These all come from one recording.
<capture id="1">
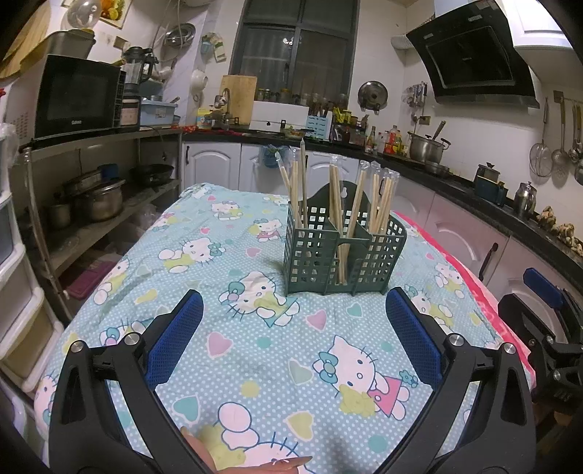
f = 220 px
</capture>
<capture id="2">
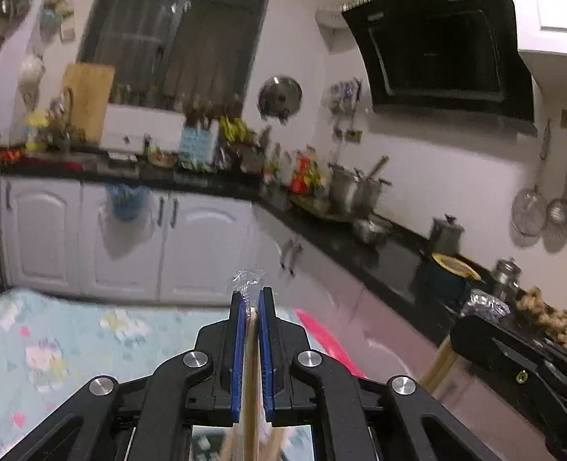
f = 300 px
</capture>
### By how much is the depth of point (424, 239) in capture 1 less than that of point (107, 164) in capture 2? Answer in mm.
686 mm

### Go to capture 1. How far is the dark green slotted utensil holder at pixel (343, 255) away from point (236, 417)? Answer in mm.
248 mm

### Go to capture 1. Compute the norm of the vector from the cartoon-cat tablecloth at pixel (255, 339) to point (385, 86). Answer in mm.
2298 mm

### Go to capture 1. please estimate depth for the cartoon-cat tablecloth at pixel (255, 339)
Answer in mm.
240 mm

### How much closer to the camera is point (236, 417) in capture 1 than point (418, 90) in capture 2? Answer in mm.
986 mm

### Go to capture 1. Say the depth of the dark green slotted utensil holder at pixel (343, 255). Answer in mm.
316 mm

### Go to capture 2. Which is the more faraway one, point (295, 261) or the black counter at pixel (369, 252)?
Point (295, 261)

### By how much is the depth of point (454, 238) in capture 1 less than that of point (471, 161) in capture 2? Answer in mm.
412 mm

